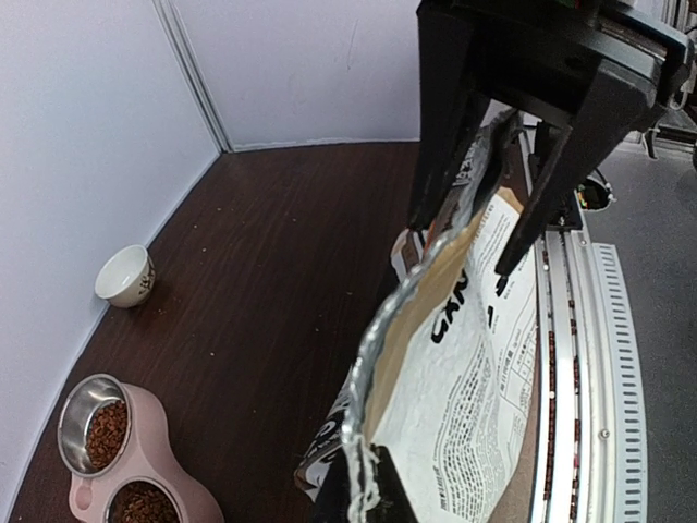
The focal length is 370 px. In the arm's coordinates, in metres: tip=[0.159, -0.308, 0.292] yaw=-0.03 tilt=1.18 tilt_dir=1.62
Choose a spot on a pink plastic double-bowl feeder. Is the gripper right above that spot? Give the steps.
Pink plastic double-bowl feeder: pixel (146, 458)
Spot straight below the gripper: (361, 462)
Offset right in the image ≈ -0.289 m
Offset up in the image ≈ 0.044 m
Image right, in the arm's axes = (cos(yaw), sin(yaw)) = (cos(-0.03), sin(-0.03)) = (1.000, -0.030)
Image up, in the arm's axes = (-sin(yaw), cos(yaw)) = (0.030, 1.000)
Move = offset right × image right + offset up × image up = -0.289 × (1.000, -0.030) + 0.044 × (0.030, 1.000) = (-0.288, 0.053) m
Target = tip + move = (0.159, -0.308) + (-0.288, 0.053) = (-0.129, -0.255) m
Distance to move = √((-0.288)² + 0.053²) = 0.293 m
Lined up (within 0.02 m)? 0.293 ≥ 0.02, so no
